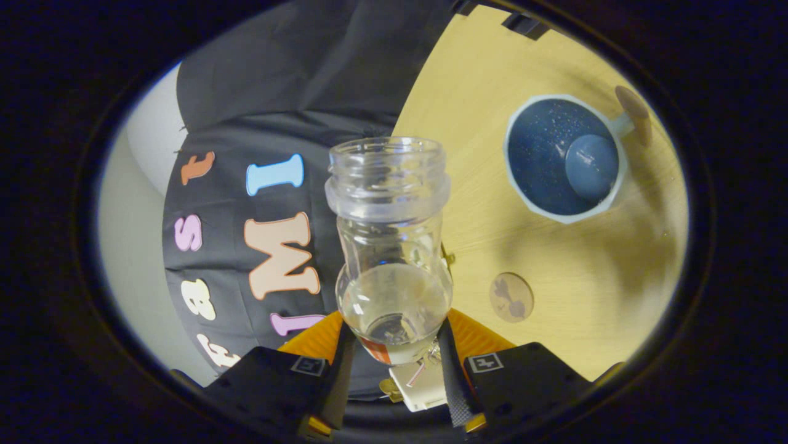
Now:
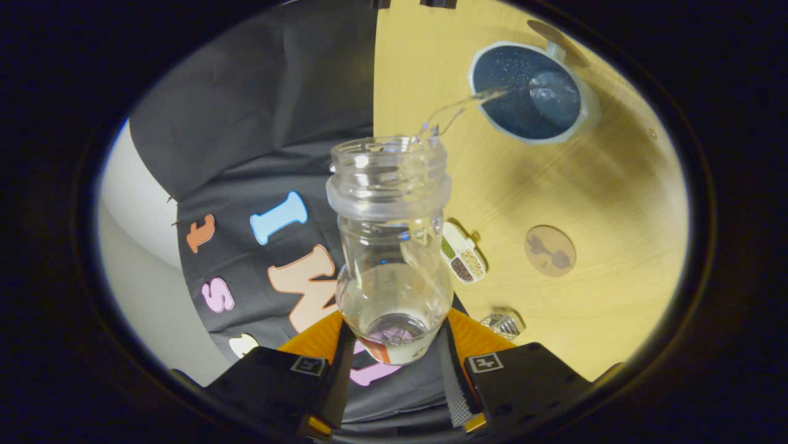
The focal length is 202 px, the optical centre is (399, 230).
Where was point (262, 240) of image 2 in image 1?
[251, 191]
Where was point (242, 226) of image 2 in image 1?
[238, 172]
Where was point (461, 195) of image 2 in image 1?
[452, 216]
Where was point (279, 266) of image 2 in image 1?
[258, 221]
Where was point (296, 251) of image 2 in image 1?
[279, 212]
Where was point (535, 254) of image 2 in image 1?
[497, 295]
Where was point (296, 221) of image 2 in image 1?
[290, 182]
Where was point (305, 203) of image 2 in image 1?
[304, 168]
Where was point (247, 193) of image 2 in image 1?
[255, 142]
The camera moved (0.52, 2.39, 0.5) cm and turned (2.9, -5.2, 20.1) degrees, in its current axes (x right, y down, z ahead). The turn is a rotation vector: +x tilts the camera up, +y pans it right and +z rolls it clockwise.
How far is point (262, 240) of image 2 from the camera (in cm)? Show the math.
Match in image 1: (251, 191)
Lens distortion: too large to triangulate
Depth by eye ≈ 75.9 cm
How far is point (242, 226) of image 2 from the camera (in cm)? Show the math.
Match in image 1: (238, 172)
Lens distortion: too large to triangulate
Depth by eye ≈ 77.4 cm
